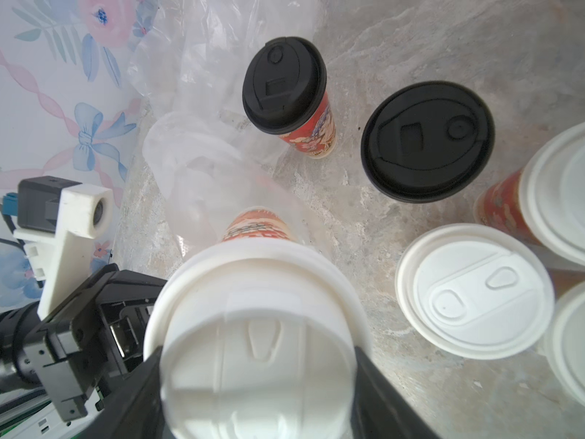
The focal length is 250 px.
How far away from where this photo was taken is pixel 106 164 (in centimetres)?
57.6

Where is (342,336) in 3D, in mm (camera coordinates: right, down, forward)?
(16, 36, 83)

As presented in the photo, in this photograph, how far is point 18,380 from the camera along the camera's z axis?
15.2 cm

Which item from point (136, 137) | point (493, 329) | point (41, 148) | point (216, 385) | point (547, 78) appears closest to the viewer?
point (216, 385)

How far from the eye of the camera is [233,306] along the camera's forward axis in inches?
3.03

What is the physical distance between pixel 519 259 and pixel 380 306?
0.715 feet

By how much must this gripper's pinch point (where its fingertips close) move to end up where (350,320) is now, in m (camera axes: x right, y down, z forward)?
(0.032, -0.015, 0.001)

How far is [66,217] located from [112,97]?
0.57 m

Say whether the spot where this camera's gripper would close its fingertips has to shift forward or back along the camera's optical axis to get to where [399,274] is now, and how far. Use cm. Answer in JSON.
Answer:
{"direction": "forward", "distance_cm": 11.8}

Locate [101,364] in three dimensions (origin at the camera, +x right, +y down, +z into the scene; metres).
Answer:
(-0.142, 0.101, 0.166)

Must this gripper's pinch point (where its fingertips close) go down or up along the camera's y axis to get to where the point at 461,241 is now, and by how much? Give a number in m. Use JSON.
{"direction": "up", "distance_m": 0.036}

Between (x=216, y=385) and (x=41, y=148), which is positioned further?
(x=41, y=148)

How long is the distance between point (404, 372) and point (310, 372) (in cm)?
35.3

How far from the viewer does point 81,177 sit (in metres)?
0.53

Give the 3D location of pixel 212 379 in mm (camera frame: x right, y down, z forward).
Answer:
(-25, 46, 73)

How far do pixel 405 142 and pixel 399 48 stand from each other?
0.26 meters

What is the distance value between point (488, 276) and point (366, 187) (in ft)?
0.73

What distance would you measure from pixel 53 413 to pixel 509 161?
0.69 m

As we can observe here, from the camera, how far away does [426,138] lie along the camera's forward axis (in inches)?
7.92

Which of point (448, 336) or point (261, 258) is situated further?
point (448, 336)

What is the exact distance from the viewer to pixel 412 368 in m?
0.36

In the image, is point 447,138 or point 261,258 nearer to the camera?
point 261,258

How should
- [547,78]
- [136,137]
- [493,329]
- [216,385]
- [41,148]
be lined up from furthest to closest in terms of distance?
[136,137], [41,148], [547,78], [493,329], [216,385]

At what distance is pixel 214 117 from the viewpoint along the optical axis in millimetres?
483

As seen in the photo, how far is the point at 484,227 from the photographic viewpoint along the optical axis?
0.20m

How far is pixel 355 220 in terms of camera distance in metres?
0.39

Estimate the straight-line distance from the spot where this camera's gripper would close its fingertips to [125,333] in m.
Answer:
0.14
